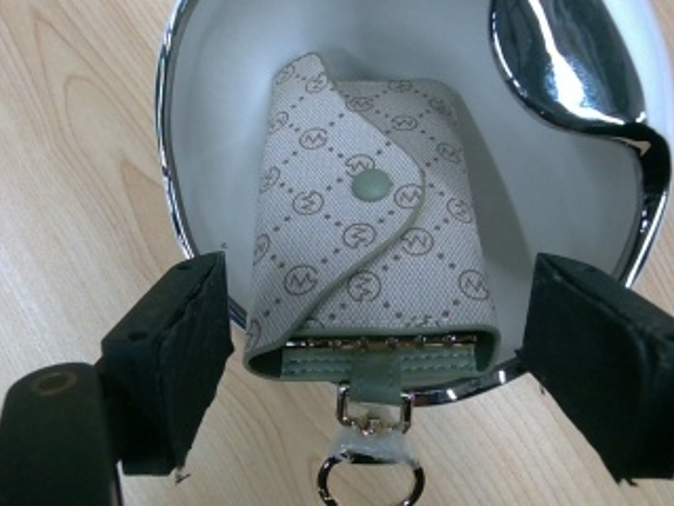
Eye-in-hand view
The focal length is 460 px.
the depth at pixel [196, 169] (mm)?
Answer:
~135 mm
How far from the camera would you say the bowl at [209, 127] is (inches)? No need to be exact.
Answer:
~5 in
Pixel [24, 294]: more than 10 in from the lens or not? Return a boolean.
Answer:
false
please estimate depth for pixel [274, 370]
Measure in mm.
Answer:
~97 mm
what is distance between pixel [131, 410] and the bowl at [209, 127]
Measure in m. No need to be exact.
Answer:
~0.09 m
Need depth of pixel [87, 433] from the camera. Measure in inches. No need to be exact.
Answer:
~2 in
